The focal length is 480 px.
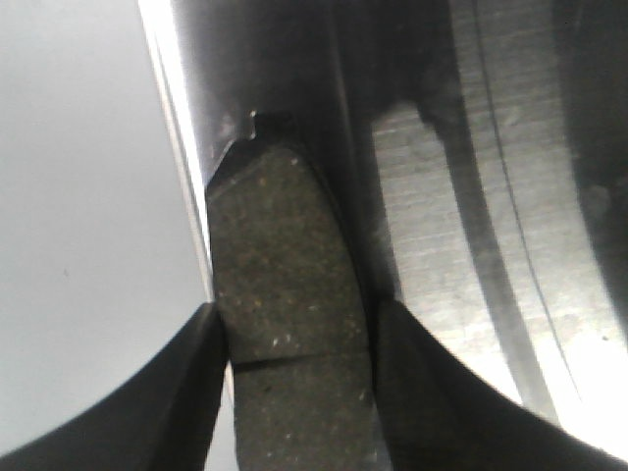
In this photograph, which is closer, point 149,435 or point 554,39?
point 149,435

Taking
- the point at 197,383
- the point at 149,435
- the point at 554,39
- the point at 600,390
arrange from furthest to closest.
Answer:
the point at 600,390 > the point at 554,39 > the point at 197,383 > the point at 149,435

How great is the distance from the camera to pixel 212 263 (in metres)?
0.115

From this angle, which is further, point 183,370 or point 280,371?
point 280,371

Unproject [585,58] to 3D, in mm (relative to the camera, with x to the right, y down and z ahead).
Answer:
(68, -38, 118)

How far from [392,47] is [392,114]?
0.63 inches

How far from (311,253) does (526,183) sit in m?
0.060

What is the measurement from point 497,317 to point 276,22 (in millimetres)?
99

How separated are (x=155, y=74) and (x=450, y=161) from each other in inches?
3.29

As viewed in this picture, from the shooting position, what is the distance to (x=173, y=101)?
0.124 m

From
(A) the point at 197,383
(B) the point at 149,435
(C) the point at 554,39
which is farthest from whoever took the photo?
(C) the point at 554,39

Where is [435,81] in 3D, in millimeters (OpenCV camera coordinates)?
(33, -33, 121)

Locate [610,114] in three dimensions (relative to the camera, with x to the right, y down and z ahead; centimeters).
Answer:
(7.6, -2.5, 12.1)

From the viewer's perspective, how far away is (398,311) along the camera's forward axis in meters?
0.110

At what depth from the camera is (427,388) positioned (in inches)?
3.12

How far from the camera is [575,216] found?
0.423ft

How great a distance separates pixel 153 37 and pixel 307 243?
0.065 m

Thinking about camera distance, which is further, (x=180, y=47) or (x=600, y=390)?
(x=600, y=390)

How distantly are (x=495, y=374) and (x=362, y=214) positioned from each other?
2.44 inches

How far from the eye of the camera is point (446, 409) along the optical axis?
0.235ft

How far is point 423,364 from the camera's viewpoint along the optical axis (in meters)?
0.084

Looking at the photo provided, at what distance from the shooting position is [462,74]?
12.0 cm

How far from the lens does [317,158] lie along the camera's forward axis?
126 mm
